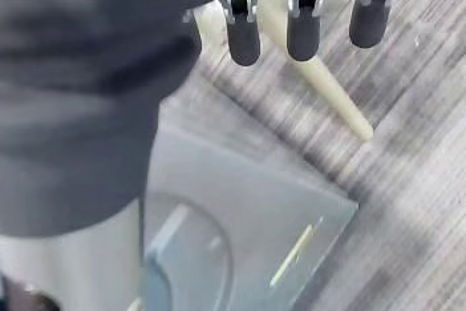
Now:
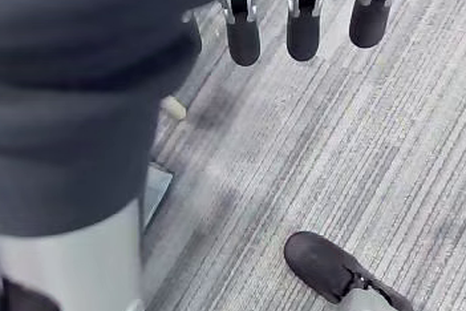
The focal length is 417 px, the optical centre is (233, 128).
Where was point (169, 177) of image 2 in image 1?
[354, 207]
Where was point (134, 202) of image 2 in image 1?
on the gripper
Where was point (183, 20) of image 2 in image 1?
on the gripper
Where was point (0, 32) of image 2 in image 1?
on the gripper
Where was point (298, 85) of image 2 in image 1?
out of view
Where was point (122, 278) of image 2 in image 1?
on the gripper
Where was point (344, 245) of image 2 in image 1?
out of view
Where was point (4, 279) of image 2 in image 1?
on the gripper
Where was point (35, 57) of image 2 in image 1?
on the gripper
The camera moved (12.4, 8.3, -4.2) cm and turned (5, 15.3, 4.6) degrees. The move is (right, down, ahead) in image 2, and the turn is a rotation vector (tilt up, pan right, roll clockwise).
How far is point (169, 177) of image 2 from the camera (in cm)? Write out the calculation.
Same point in image 1: (354, 207)
Lens distortion: small
With the camera's turn undone = (354, 207) rotated by (-5, -15.3, -4.6) degrees = (248, 236)
Disparity in x = 248 - 169 = 79 px
Pixels from centre = 248 - 233 = 15 px
Depth = (focal length · move right - pixels from centre · move ahead) / disparity = (417 · 12.4 - 15 · (-4.2)) / 79 = (5170.8 - (-63)) / 79 = 5233.8 / 79 = 66.3 cm
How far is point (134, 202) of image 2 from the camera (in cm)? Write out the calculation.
Same point in image 1: it moves with the camera, so can't triangulate
Estimated depth ≈ 8.2 cm
